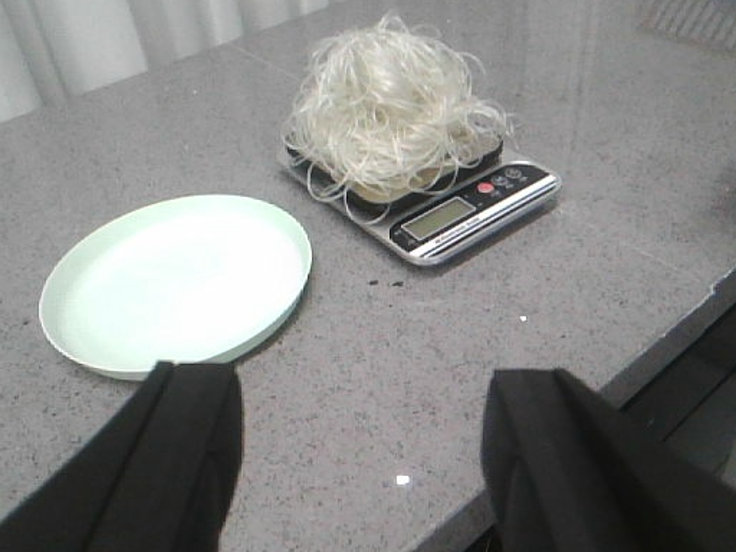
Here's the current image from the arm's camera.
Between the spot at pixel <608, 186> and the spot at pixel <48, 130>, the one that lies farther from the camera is the spot at pixel <48, 130>.
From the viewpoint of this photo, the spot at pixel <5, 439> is 41.4cm away.
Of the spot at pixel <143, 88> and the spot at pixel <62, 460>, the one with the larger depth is the spot at pixel <143, 88>.
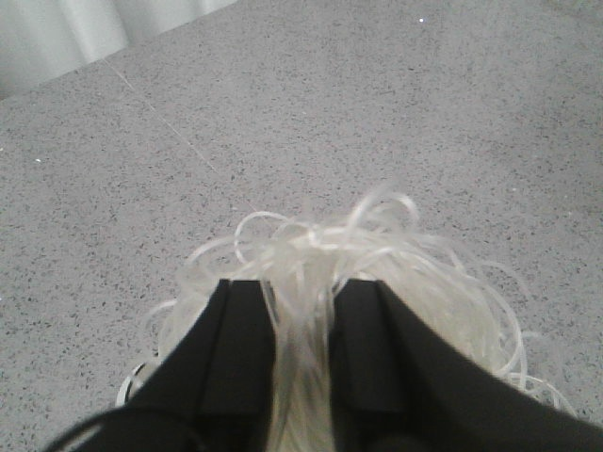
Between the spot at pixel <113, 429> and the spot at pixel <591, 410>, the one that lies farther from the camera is the spot at pixel <591, 410>.
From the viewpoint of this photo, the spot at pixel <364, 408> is 7.6cm away.
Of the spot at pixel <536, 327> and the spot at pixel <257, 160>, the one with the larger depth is the spot at pixel <257, 160>.
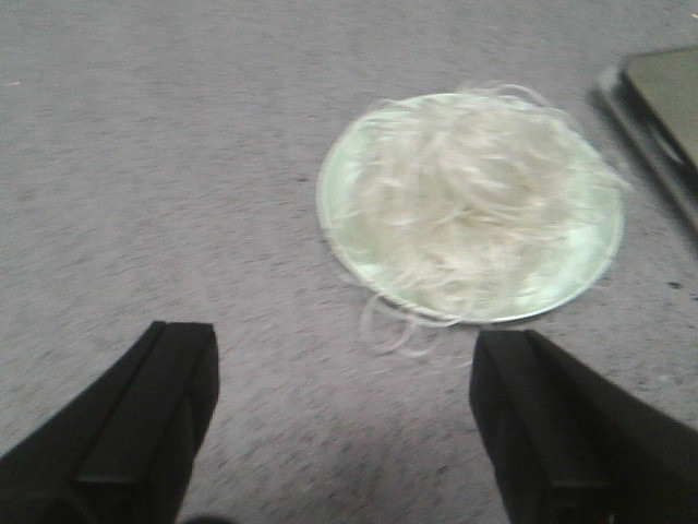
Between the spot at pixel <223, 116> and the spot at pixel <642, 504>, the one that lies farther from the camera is the spot at pixel <223, 116>.
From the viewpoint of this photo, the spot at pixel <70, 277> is 32.3cm away.
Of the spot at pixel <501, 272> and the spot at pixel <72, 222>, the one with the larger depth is the spot at pixel <72, 222>.
